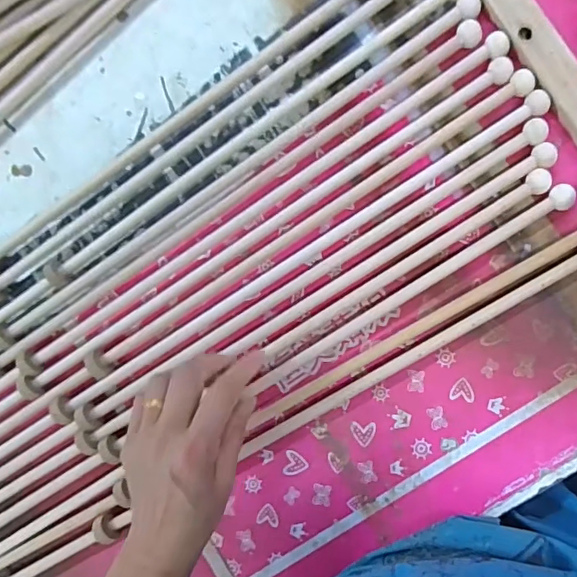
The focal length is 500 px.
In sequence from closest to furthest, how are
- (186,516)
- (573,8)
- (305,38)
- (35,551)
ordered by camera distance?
(186,516) < (573,8) < (305,38) < (35,551)

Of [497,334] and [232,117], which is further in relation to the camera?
[232,117]

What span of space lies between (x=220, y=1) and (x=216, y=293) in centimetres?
25.2

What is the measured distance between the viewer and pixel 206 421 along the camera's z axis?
35.0 centimetres

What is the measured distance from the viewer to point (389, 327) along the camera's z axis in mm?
409

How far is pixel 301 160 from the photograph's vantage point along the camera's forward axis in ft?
1.435

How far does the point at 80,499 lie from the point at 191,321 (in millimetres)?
194

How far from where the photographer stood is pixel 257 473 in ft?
1.425

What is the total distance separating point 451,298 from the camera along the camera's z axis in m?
0.393

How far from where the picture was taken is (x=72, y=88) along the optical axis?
0.510 metres

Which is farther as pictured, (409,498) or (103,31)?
(103,31)

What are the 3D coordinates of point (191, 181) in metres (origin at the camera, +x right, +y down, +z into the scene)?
(-0.078, -0.090, 0.465)

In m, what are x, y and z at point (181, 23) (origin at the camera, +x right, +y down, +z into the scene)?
(-0.087, -0.228, 0.483)

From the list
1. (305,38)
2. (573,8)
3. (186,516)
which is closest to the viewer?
(186,516)

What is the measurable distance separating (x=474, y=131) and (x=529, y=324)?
159 mm

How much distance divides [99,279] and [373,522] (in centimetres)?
32.3

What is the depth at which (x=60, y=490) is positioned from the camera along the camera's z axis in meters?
0.485

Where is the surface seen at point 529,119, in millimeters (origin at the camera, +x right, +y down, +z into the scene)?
(186, -127, 372)

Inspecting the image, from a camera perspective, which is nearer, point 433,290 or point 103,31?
point 433,290

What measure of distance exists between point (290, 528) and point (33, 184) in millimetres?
392

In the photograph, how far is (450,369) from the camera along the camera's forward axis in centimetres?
39.1

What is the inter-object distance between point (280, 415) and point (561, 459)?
0.764 feet

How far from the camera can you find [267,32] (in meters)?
0.456
